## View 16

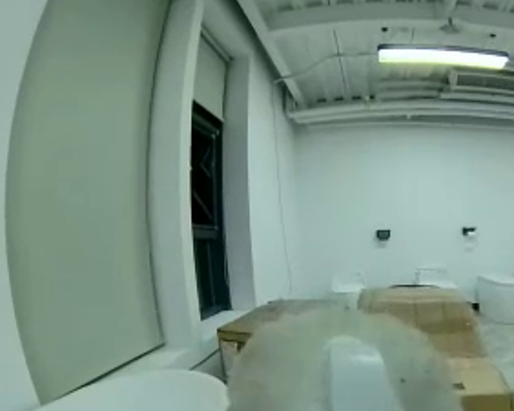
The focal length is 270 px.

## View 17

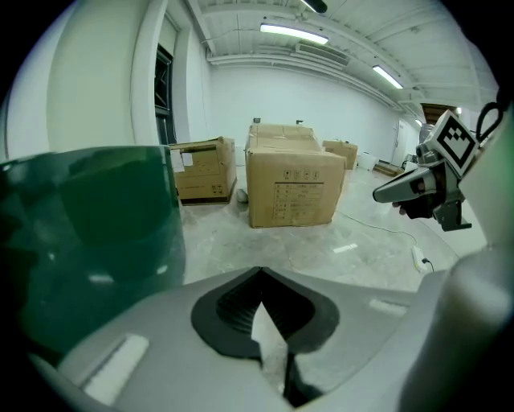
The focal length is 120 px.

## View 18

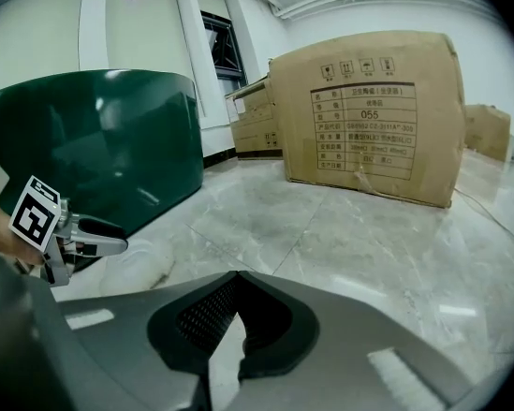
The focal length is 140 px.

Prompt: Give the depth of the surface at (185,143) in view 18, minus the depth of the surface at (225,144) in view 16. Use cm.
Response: -179 cm

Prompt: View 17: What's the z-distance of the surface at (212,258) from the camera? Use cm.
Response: 55 cm

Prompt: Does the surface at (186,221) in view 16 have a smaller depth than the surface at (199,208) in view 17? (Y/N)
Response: N

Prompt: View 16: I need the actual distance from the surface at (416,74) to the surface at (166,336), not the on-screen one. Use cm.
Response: 326 cm

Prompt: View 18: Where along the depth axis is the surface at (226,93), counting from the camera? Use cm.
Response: 148 cm

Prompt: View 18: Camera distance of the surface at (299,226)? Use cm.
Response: 32 cm

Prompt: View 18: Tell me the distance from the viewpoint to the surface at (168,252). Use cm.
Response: 30 cm

